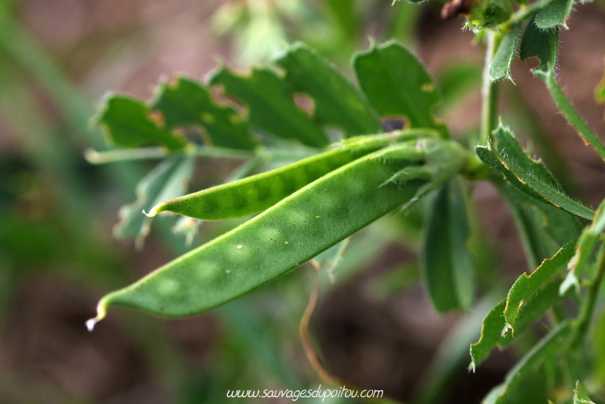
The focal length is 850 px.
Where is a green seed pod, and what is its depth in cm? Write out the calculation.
Location: (271, 241)
Endpoints: (89, 328), (406, 163)
Apparent size = sqrt((406 - 89)**2 + (328 - 163)**2) = 357 px
Actual size ~ 3.8 cm
Depth = focal length * actual size / apparent size = 850 * 3.8 / 357 = 9.0 cm
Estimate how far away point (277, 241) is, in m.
0.09
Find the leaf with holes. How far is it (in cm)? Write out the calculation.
Location: (270, 105)
Endpoints: (218, 68), (326, 145)
Apparent size = sqrt((326 - 218)**2 + (145 - 68)**2) = 133 px
Actual size ~ 1.9 cm
Depth = focal length * actual size / apparent size = 850 * 1.9 / 133 = 12.1 cm
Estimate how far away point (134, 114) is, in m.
0.13
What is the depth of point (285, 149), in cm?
12.8
